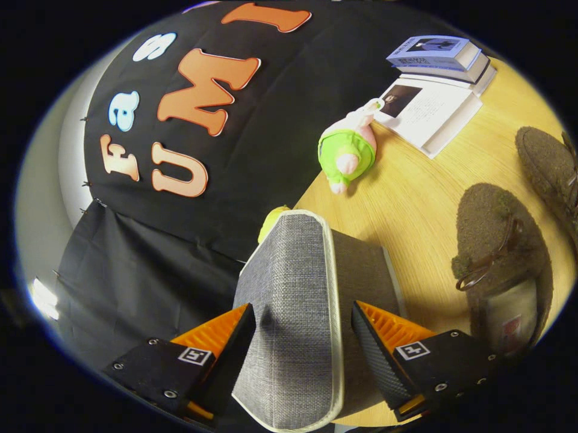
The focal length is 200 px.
Question: 30 cm: is the storage box at pixel (368, 270) farther than that from the camera? Answer yes or no.
Answer: No.

Question: What's the camera's distance to the open book at pixel (431, 111)? Answer in centimetres.
Answer: Close to 20.6 cm.

Question: For this photo, is the spot at pixel (224, 202) or the wooden table at pixel (422, 198) closer to the camera?
Answer: That's the wooden table at pixel (422, 198).

Question: Distance between the storage box at pixel (368, 270) and the open book at pixel (431, 111) please
Answer in centimetres.
Answer: approx 29.7 cm

Question: Is the distance from the camera to the spot at pixel (261, 190) greater than the distance to the spot at pixel (193, 101)? Answer yes or no.
Answer: Yes.

Question: What's the z-distance of the spot at pixel (372, 262) from the camera? Answer in centimetres.
Answer: Close to 22.3 cm.

